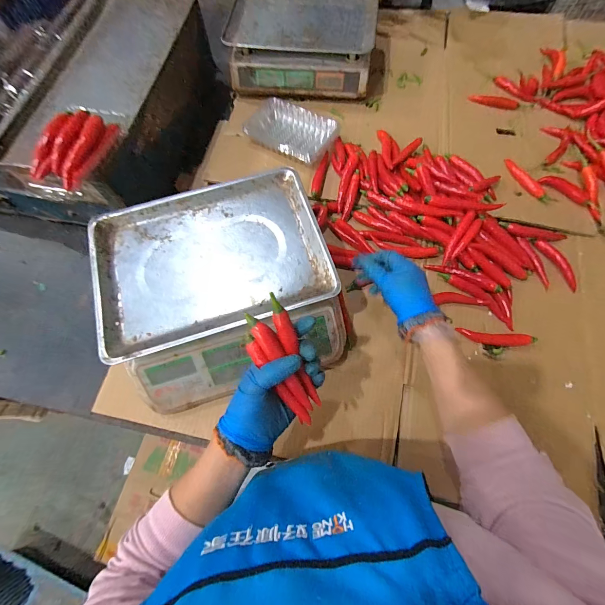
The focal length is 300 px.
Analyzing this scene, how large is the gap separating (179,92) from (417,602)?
2.582ft

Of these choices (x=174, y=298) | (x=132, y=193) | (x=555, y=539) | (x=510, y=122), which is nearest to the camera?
(x=555, y=539)

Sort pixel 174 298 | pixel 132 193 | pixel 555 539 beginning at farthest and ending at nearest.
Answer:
pixel 132 193, pixel 174 298, pixel 555 539

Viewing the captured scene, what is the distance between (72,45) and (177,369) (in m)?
0.640

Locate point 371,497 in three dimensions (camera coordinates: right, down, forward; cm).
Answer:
(5.8, 16.4, 25.2)

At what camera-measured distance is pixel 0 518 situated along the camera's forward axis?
115.2cm

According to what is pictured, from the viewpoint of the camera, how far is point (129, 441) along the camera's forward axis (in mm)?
1216

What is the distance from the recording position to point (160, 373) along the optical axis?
0.441m

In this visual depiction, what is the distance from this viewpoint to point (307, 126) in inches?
25.69

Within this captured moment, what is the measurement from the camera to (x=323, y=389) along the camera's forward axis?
485 mm

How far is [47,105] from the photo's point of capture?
0.501 meters

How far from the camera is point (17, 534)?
1085 millimetres

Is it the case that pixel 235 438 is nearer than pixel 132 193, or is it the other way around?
pixel 235 438

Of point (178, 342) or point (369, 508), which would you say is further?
point (178, 342)

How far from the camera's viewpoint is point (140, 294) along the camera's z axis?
44.0cm

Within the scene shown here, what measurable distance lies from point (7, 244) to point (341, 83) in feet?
2.573

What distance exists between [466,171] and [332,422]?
54.4cm

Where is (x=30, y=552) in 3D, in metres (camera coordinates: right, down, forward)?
(-0.977, 0.896, 1.075)

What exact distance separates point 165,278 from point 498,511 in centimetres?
47.7

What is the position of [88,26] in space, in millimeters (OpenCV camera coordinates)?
(-412, -531, 576)

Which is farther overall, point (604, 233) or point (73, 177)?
point (604, 233)

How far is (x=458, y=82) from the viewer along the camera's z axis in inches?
27.94

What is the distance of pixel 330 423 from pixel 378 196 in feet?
1.369
